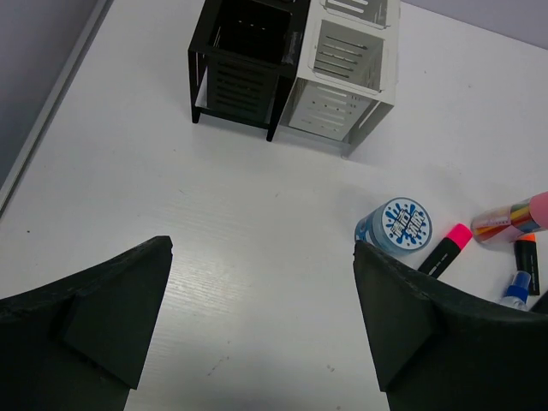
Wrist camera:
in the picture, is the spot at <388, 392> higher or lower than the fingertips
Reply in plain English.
The spot at <388, 392> is lower in the picture.

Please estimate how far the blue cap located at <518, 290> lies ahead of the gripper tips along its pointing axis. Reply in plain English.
Close to 10.9 centimetres.

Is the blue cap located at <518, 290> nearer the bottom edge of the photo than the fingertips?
Yes.

